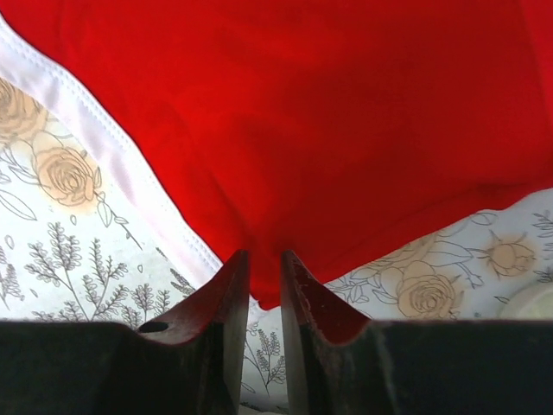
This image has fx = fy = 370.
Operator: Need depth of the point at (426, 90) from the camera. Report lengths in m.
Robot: 0.138
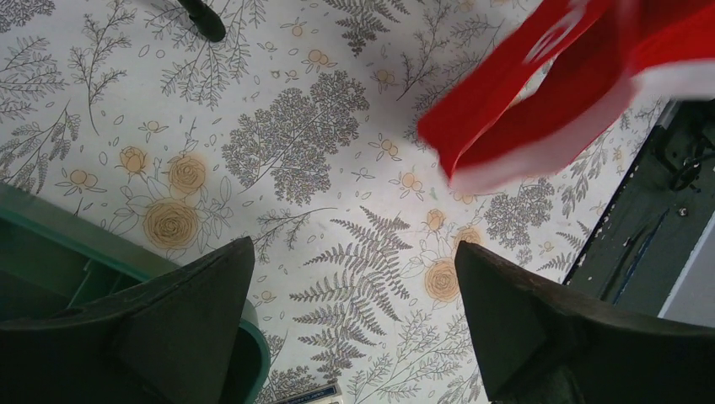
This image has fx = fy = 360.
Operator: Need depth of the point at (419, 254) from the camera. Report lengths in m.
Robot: 0.329
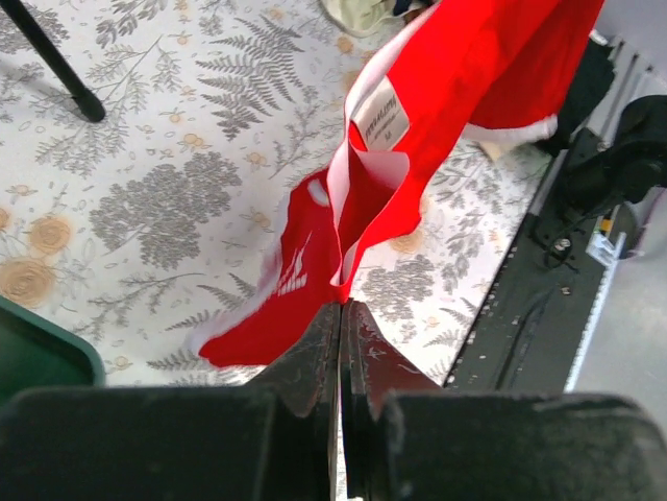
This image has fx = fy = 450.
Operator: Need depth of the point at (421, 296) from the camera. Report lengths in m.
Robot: 0.441
